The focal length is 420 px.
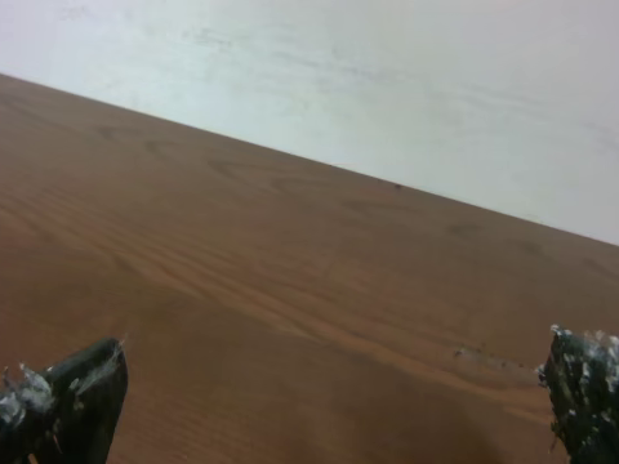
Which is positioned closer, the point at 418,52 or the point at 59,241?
the point at 59,241

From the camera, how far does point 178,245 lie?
1.369 ft

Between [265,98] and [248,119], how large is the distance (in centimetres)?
4.6

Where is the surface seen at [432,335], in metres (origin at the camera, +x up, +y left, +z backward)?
(-0.089, -0.106, -0.355)

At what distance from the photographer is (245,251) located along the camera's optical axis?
42.3 cm

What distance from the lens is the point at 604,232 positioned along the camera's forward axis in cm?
54.5

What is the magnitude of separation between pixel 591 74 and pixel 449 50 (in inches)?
6.52

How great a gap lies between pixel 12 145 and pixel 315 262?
0.439m

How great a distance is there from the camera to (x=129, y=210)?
0.458 meters

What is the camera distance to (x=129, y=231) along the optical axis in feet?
1.404

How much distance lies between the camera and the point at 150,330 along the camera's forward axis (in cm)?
32.2

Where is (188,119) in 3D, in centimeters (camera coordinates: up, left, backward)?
(18.6, 19.7, -69.5)

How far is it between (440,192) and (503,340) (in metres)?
0.287

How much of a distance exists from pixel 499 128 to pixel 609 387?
1.728ft

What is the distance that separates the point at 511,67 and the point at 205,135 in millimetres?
448

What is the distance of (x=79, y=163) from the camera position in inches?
21.23

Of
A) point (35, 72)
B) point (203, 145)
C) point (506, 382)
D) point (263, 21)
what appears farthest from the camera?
point (35, 72)

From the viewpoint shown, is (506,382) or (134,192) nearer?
(506,382)

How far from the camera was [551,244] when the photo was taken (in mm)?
523

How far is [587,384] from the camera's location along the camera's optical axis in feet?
0.247

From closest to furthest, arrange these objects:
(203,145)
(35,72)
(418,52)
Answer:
(418,52), (203,145), (35,72)

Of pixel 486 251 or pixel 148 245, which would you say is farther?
pixel 486 251

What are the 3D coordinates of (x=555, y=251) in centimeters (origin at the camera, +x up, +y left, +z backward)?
(-2.5, -30.7, -50.7)
